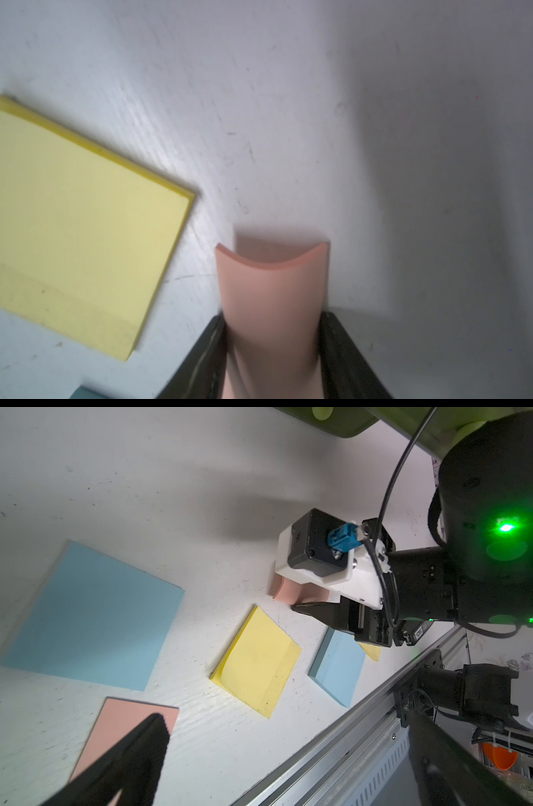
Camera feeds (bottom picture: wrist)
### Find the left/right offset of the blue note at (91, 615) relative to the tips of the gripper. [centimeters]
left 13.6 centimeters

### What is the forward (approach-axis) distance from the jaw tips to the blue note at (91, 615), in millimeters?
74 millimeters

